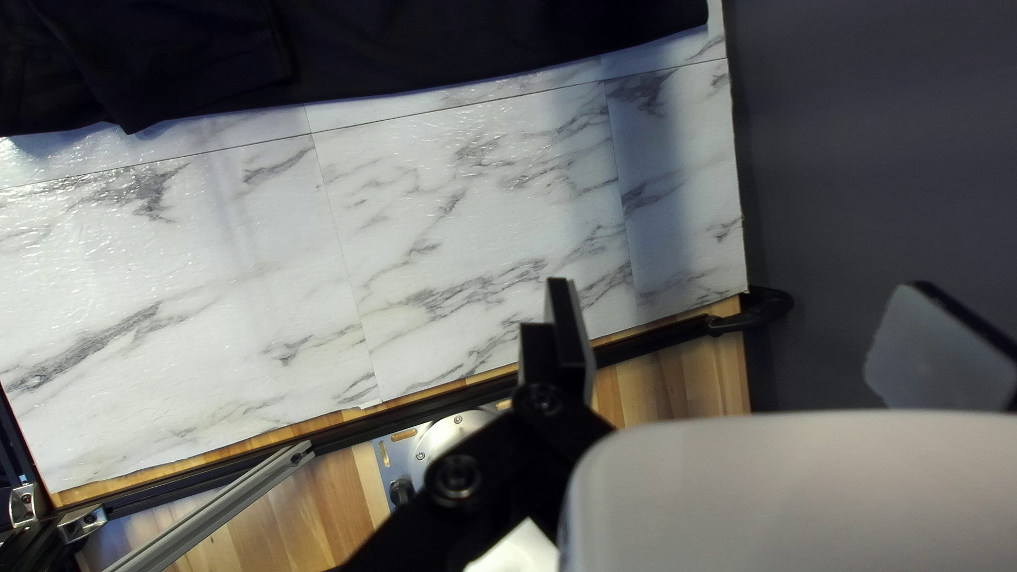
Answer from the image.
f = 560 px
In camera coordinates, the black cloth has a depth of 450 mm.
